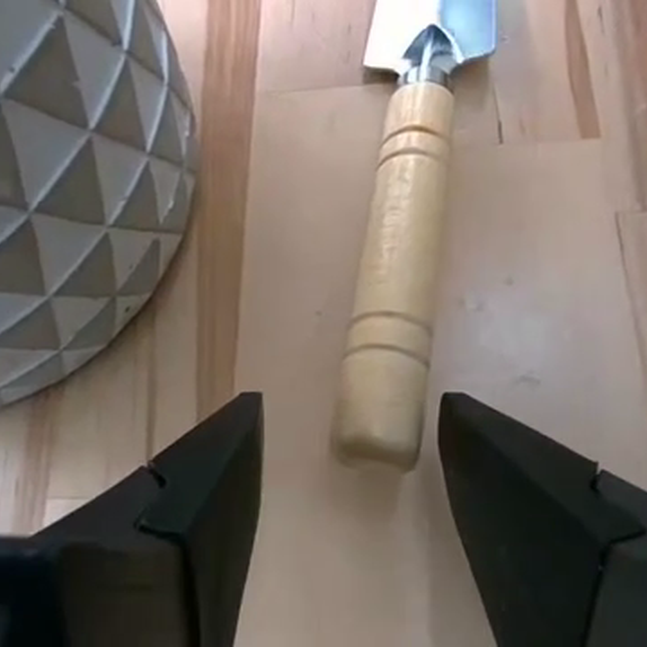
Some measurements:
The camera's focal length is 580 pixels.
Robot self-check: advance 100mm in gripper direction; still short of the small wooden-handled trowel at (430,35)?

No.

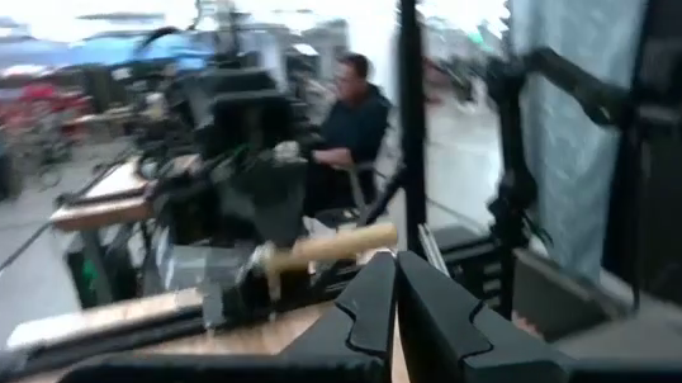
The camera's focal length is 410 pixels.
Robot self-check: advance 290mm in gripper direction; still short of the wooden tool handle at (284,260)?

No.

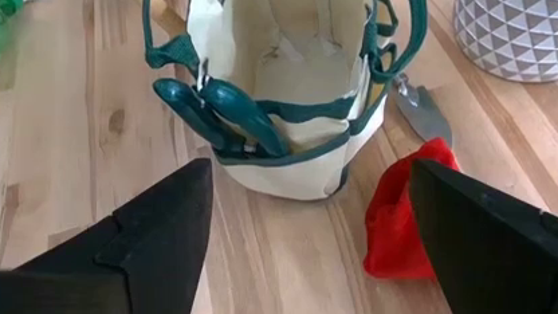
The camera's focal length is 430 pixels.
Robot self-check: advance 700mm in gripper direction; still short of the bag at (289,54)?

No.

